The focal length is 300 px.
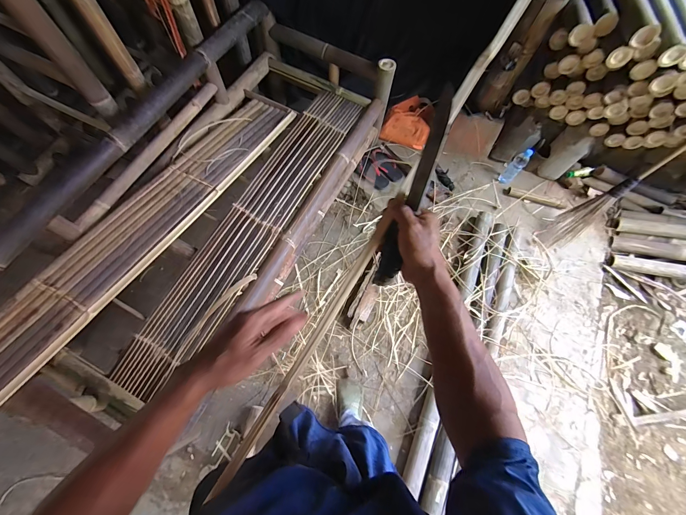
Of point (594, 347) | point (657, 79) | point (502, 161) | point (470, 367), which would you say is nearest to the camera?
point (470, 367)

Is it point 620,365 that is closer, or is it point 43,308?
point 43,308

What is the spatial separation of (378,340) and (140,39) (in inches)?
75.01

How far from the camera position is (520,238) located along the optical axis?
56.07 inches

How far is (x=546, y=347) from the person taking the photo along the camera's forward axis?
4.341 ft

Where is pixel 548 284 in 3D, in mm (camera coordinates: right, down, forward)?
(983, 130, 1418)

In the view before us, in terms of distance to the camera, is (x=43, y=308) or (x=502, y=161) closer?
(x=43, y=308)

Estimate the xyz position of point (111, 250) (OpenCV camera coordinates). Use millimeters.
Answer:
(-777, -23, 993)

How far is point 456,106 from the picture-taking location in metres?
0.448

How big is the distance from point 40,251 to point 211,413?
3.609ft

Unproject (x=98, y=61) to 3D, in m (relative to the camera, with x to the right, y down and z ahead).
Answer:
(-1.163, -0.932, 1.410)

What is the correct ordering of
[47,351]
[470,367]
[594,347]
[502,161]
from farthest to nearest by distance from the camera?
[502,161], [594,347], [47,351], [470,367]

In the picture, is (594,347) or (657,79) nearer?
(657,79)

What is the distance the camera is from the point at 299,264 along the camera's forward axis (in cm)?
142.3

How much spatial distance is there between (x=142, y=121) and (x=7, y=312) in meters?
0.713

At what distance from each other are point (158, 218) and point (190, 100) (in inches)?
19.09

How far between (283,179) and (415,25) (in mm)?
1079

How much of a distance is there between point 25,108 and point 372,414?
1912mm

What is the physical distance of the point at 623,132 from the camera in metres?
1.226

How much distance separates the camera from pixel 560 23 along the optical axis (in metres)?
1.084

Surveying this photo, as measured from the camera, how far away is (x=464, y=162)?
1577mm

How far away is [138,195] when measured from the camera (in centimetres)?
108.6

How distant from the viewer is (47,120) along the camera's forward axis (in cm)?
131.9
